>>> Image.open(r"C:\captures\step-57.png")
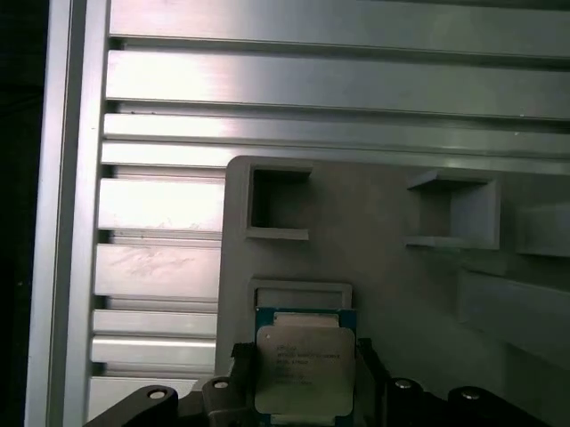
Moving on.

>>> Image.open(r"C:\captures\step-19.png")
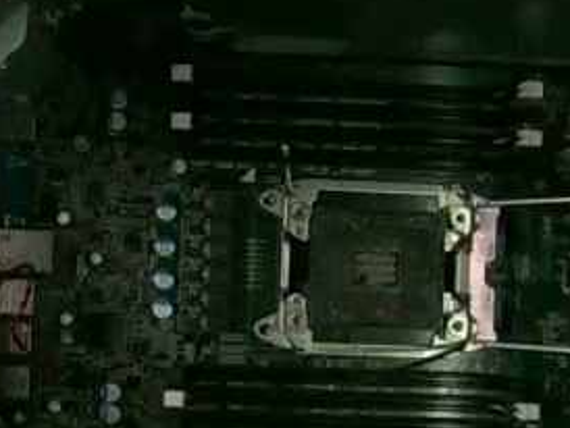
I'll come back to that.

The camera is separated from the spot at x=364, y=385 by 363 mm.
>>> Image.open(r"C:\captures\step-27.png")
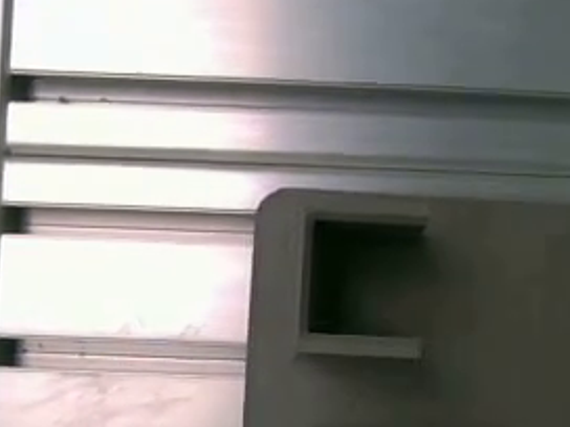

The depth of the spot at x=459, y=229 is 241 mm.
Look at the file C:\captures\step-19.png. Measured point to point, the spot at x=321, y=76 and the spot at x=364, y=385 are 135 mm apart.
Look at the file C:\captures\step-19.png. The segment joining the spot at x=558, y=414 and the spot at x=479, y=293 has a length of 67 mm.
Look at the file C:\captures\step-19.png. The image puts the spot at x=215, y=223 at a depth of 352 mm.
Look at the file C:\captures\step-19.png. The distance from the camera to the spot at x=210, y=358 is 352 mm.
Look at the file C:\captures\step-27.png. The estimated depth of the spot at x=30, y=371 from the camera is 253 mm.
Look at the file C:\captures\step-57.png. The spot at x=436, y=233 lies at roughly 210 mm from the camera.
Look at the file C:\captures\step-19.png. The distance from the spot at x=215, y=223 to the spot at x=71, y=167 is 66 mm.
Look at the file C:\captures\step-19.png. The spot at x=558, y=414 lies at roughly 381 mm from the camera.
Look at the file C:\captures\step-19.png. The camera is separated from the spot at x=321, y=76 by 369 mm.
